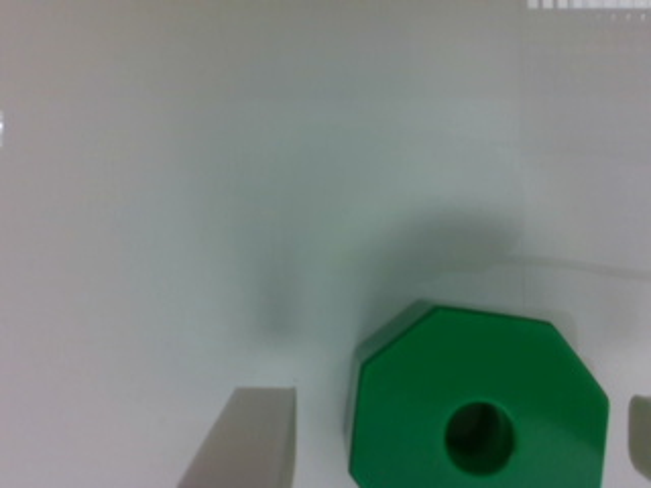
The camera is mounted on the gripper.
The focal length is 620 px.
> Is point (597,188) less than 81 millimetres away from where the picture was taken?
No.
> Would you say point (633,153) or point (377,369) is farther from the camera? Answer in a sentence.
Point (633,153) sits farther back.
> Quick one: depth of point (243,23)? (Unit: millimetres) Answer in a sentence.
It's 173 millimetres away.
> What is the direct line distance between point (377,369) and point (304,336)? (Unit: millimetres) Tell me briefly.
Estimated: 31 millimetres.
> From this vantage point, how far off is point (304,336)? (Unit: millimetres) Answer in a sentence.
It's 171 millimetres away.
